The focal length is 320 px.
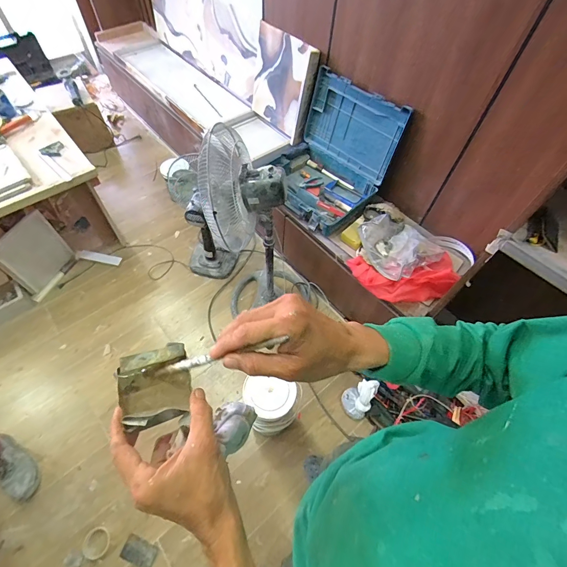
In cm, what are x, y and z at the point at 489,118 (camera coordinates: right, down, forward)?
(67.0, -54.0, 106.1)

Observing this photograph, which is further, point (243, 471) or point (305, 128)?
point (305, 128)

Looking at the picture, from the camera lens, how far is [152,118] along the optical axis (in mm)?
2353

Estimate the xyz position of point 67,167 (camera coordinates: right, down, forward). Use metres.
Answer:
(-0.966, -0.519, 1.402)

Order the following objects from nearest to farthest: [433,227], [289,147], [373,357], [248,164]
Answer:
[373,357] → [248,164] → [433,227] → [289,147]

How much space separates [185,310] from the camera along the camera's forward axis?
168.3 cm

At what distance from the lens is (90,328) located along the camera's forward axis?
1.567m

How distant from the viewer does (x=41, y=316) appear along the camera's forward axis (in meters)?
1.594

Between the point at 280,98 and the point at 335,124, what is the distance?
384 millimetres

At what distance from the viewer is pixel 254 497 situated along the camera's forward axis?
1272 millimetres

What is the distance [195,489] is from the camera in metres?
0.294

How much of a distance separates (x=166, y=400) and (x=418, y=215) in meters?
1.511

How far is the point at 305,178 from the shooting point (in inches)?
64.77

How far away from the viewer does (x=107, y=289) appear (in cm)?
175.2

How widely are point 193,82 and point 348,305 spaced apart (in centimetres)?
185.5

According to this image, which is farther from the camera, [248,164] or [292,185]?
[292,185]

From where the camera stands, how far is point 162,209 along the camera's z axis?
2113 millimetres

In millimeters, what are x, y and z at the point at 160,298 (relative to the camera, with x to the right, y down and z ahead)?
(-668, 77, 1736)

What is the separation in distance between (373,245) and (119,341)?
1292mm

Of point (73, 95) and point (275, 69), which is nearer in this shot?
point (275, 69)

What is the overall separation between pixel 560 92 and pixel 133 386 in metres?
1.352

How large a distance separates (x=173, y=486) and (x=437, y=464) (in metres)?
0.258

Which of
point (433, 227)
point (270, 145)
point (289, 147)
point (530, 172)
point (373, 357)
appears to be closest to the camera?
point (373, 357)
